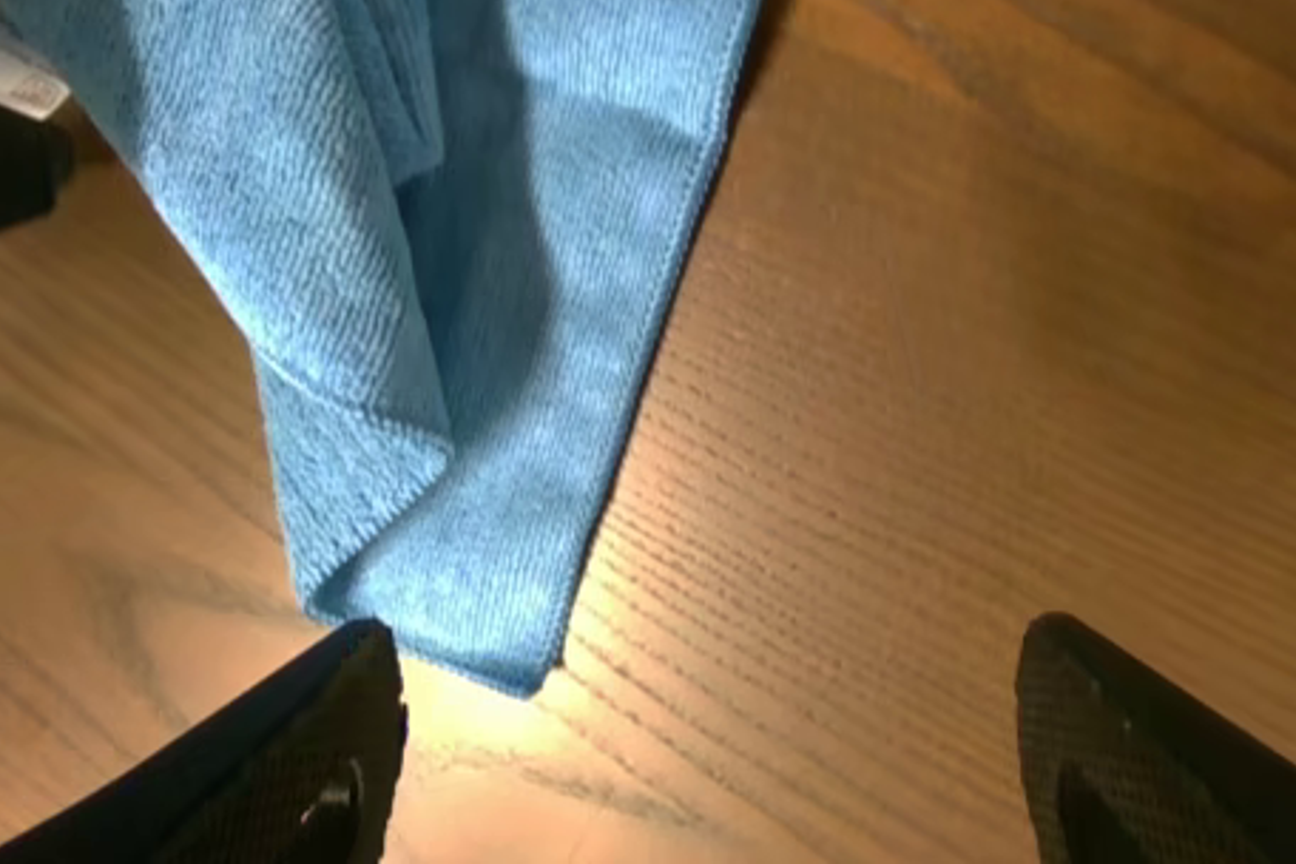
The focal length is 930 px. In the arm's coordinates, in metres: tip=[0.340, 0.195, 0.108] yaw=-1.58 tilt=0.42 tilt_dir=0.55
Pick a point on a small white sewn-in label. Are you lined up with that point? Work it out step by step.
Small white sewn-in label: pixel (1, 72)
Where the gripper would land: (820, 466)
Error right in the image ≈ -0.202 m
Error up in the image ≈ 0.092 m
Image right, in the arm's axes = (cos(yaw), sin(yaw)) = (cos(-1.58), sin(-1.58)) = (-0.009, -1.000)
Image up, in the arm's axes = (-sin(yaw), cos(yaw)) = (1.000, -0.009)
Move = error right × image right + error up × image up = -0.202 × (-0.009, -1.000) + 0.092 × (1.000, -0.009) = (0.094, 0.201) m
Goal = tip + move = (0.340, 0.195) + (0.094, 0.201) = (0.434, 0.396) m
Length of the move = √(0.094² + 0.201²) = 0.222 m
Lined up (within 0.02 m)? 0.222 ≥ 0.02, so no
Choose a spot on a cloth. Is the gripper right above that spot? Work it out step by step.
Cloth: pixel (393, 41)
Where the gripper would land: (820, 466)
Error right in the image ≈ -0.089 m
Error up in the image ≈ 0.092 m
Image right, in the arm's axes = (cos(yaw), sin(yaw)) = (cos(-1.58), sin(-1.58)) = (-0.009, -1.000)
Image up, in the arm's axes = (-sin(yaw), cos(yaw)) = (1.000, -0.009)
Move = error right × image right + error up × image up = -0.089 × (-0.009, -1.000) + 0.092 × (1.000, -0.009) = (0.093, 0.088) m
Goal = tip + move = (0.340, 0.195) + (0.093, 0.088) = (0.433, 0.283) m
Length of the move = √(0.093² + 0.088²) = 0.128 m
Lined up (within 0.02 m)? 0.128 ≥ 0.02, so no
